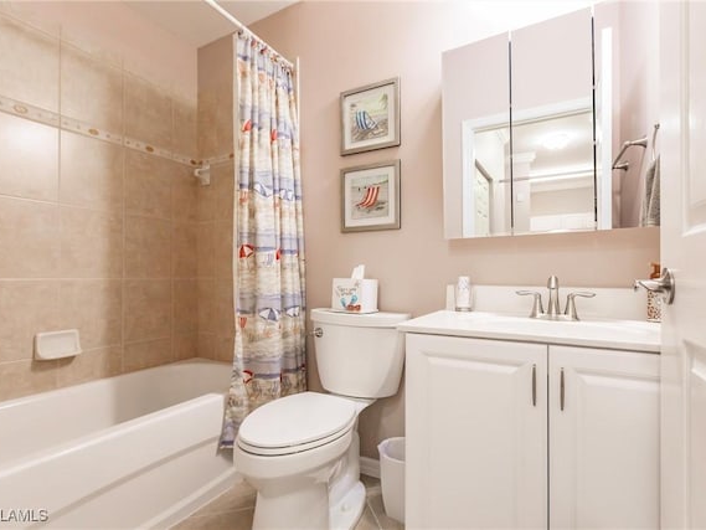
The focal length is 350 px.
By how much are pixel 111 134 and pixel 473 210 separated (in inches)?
73.5

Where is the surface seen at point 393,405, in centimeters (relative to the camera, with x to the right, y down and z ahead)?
(19, 65, 164)

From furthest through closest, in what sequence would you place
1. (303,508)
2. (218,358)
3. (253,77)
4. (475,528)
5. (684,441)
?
(218,358)
(253,77)
(303,508)
(475,528)
(684,441)

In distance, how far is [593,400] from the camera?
86 cm

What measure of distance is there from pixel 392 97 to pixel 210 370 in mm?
1793

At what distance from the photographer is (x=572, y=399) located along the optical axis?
2.89ft

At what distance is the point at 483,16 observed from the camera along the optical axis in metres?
1.45

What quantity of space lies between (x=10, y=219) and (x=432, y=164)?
71.7 inches

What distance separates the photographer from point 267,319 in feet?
5.33

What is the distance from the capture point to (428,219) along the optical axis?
1585mm

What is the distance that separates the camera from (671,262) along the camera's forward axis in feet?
2.16

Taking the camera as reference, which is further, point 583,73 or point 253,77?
point 253,77

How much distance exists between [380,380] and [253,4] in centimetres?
209

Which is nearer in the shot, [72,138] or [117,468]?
[117,468]

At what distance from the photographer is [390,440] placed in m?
1.51

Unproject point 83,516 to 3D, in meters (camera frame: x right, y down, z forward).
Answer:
(-0.84, 0.79, 1.12)

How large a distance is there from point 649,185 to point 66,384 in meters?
2.48

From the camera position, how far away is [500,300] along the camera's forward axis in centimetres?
139

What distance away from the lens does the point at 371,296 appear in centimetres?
163

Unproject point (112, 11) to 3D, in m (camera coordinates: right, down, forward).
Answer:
(-1.28, -1.35, 1.90)

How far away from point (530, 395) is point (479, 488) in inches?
12.2

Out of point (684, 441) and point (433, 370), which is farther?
point (433, 370)

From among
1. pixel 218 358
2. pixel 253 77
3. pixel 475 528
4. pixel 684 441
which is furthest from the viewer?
pixel 218 358
